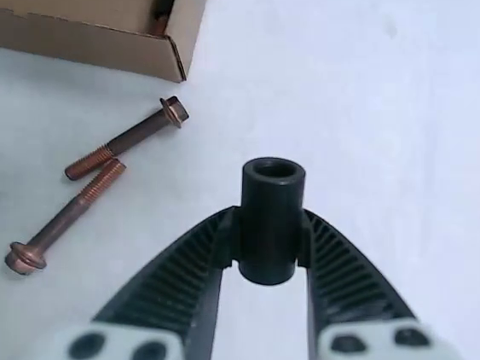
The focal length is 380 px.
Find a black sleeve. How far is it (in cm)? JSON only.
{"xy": [273, 183], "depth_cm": 11.5}
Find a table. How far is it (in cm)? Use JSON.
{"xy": [384, 88], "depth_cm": 24.8}
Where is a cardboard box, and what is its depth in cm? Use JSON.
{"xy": [102, 41], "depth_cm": 20.2}
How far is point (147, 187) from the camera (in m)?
0.222
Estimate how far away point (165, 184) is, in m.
0.223
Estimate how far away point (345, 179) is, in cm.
23.3
